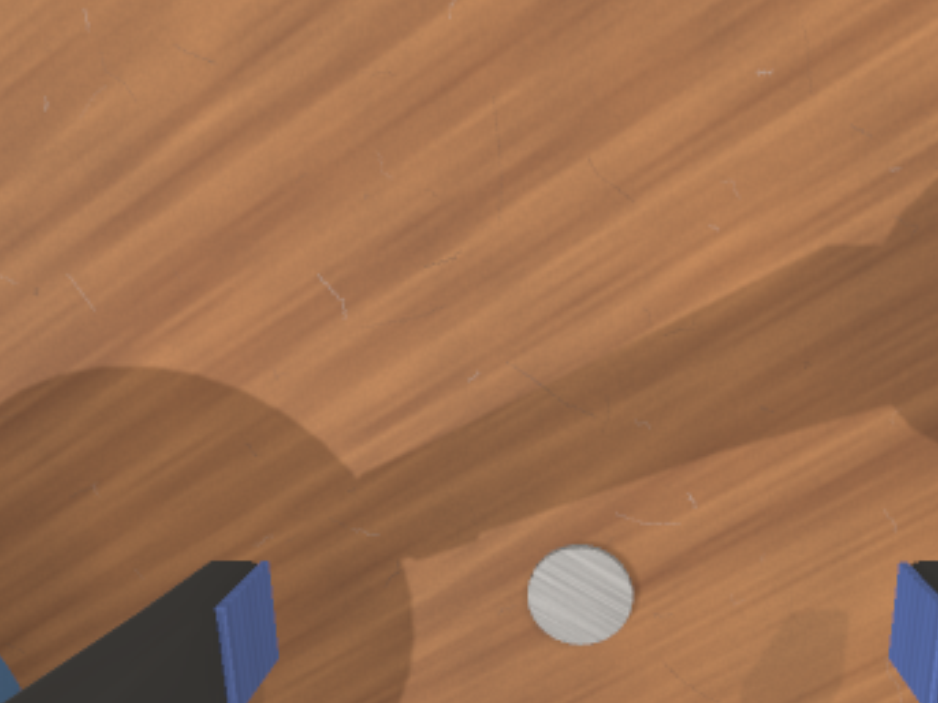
Question: What planar move lines the claw up with the surface at (105, 160), no forward motion?
Answer: Left: 7.6 centimeters, up: 6.6 centimeters

Question: Does the hand's line of travel pass the coin at a distance of 2 centimeters or less? Write 1 for yes and 0 for no.
Answer: 1

Question: Where does the surface at (745, 545) sit laterally compared with the fingertips?
Answer: Right: 2.8 centimeters

Question: From the jaws, how far left or right is the surface at (460, 195)?
Answer: Left: 1.9 centimeters

Question: For alignment with the surface at (745, 545), how much vertical motion in the tool frame does the gripper need?
Answer: Up: 0.2 centimeters

Question: In this picture, how far from the camera is the coin?
Answer: 14.8 centimeters

